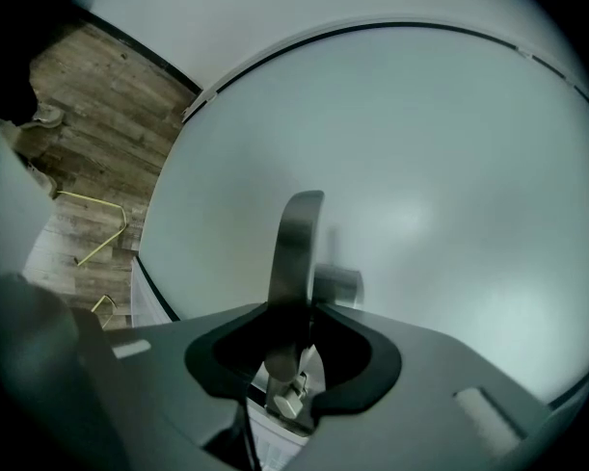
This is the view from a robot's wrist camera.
Query: How far is the point at (307, 148) from me, looking through this camera in cm?
Result: 18.4 cm
Query: Give an estimate of the distance between the point at (397, 178) and the point at (370, 189). (Unit: cm)
Result: 3.3 cm
Query: Roughly how far is the point at (371, 200) from the point at (393, 168) in the actual scene in cm?
Result: 4.9 cm
Query: Guess how far the point at (370, 189) is from the lens. (Unit: cm)
Result: 14.2 cm
Query: From the camera, how far is the point at (397, 178) in cm?
Result: 13.2 cm
Query: What's the depth to the point at (393, 168) in cm?
Result: 13.5 cm
Query: Estimate depth: the point at (386, 167). (Unit: cm)
Result: 13.8 cm
Query: What's the depth to the point at (382, 197) in cm?
Result: 13.6 cm
